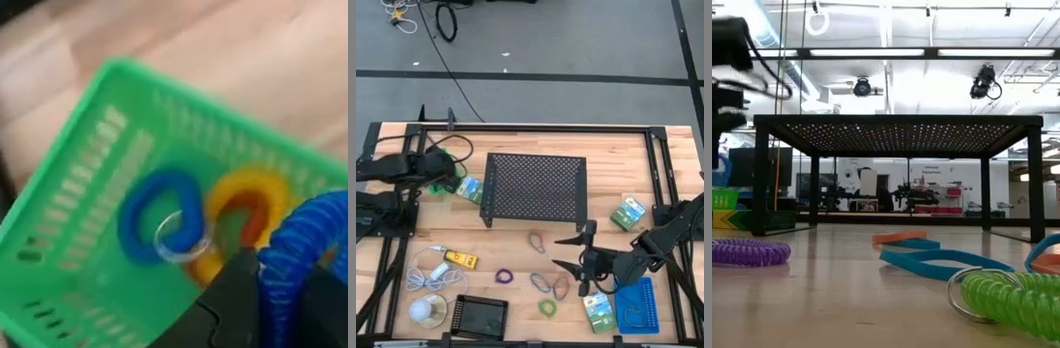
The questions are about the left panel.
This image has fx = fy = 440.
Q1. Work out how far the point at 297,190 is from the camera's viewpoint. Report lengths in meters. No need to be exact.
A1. 0.18 m.

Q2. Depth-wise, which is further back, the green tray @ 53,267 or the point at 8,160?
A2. The point at 8,160.

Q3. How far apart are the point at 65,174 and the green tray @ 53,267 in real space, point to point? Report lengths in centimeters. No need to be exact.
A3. 5 cm.

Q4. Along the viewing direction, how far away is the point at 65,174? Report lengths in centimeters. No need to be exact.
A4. 18 cm.

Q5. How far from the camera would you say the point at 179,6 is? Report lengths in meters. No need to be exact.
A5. 0.25 m.

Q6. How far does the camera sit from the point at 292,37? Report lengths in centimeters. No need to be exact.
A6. 22 cm.

